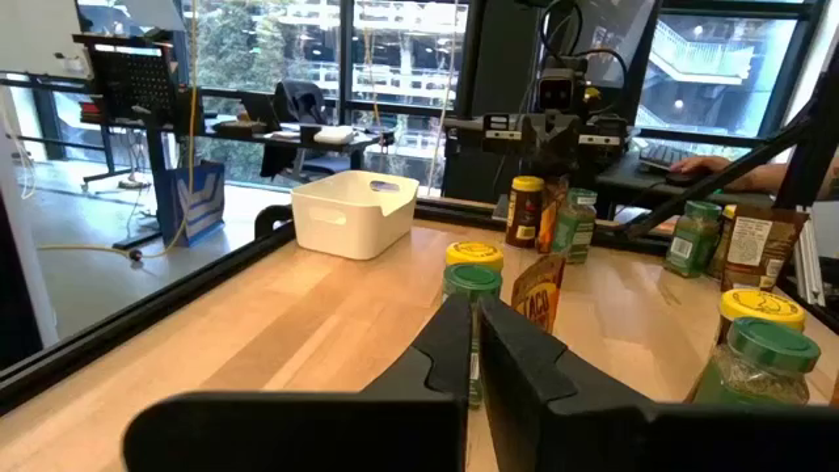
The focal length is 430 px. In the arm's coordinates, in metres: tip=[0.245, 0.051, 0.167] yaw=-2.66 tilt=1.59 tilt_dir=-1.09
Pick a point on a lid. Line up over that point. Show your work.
Lid: pixel (767, 342)
Where the gripper would land: below the image
Offset right in the image ≈ 0.208 m
Offset up in the image ≈ 0.126 m
Image right, in the arm's axes = (cos(yaw), sin(yaw)) = (cos(-2.66), sin(-2.66)) = (-0.886, -0.463)
Image up, in the arm's axes = (-sin(yaw), cos(yaw)) = (0.463, -0.886)
Move = offset right × image right + offset up × image up = 0.208 × (-0.886, -0.463) + 0.126 × (0.463, -0.886) = (-0.126, -0.208) m
New position = tip + move = (0.245, 0.051) + (-0.126, -0.208) = (0.119, -0.157) m
Distance to move = √((-0.126)² + (-0.208)²) = 0.243 m
Lined up before moving (within 0.02 m)? 0.243 ≥ 0.02, so no
